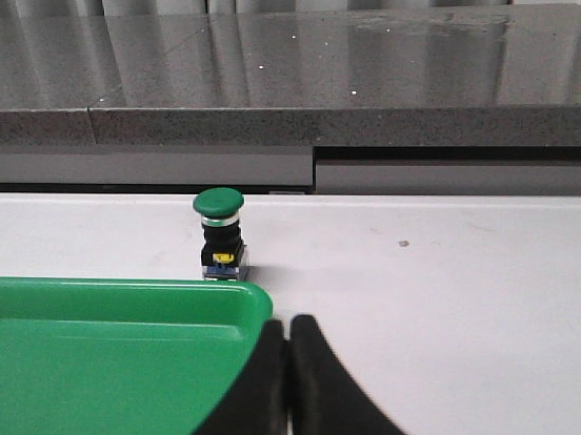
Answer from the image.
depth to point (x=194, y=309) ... 37.7 centimetres
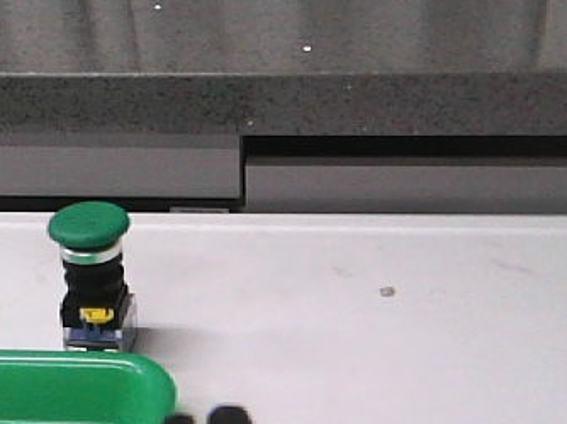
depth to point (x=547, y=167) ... 54.7 centimetres
